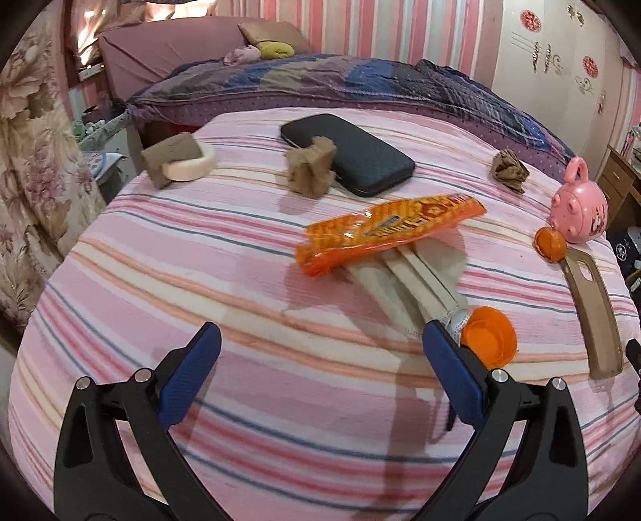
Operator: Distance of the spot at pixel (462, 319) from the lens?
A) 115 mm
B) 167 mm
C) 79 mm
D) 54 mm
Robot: A) 115 mm
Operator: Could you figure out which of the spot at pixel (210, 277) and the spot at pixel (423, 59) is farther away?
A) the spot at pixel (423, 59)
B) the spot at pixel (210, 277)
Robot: A) the spot at pixel (423, 59)
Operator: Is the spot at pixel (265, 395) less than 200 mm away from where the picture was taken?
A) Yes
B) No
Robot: A) Yes
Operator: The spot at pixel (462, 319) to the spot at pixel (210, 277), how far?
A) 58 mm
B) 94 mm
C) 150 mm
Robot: C) 150 mm
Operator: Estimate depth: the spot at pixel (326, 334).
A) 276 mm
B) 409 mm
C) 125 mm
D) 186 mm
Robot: C) 125 mm
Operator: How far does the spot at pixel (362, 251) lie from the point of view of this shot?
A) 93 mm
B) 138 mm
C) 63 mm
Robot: B) 138 mm
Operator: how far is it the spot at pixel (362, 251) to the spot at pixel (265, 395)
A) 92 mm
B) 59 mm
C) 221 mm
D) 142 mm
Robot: A) 92 mm
